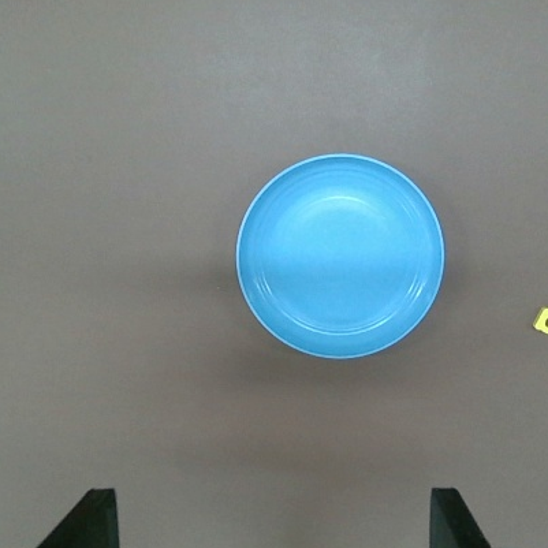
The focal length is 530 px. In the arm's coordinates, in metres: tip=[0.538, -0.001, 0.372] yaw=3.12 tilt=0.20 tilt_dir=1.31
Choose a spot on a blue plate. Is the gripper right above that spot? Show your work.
Blue plate: at (339, 238)
Spot straight below the gripper: (316, 256)
Error right in the picture ~ 0.024 m
Error up in the picture ~ 0.018 m
Picture right, in the arm's axes = (cos(yaw), sin(yaw)) = (cos(3.12), sin(3.12)) = (-1.000, 0.022)
Picture up, in the arm's axes = (-sin(yaw), cos(yaw)) = (-0.022, -1.000)
Move = error right * picture right + error up * picture up = 0.024 * (-1.000, 0.022) + 0.018 * (-0.022, -1.000) = (-0.024, -0.017) m
Goal = tip + move = (0.538, -0.001) + (-0.024, -0.017) = (0.514, -0.018) m
Distance to move = sqrt((-0.024)**2 + (-0.017)**2) = 0.029 m
Lined up (within 0.02 m)? 0.029 >= 0.02, so no
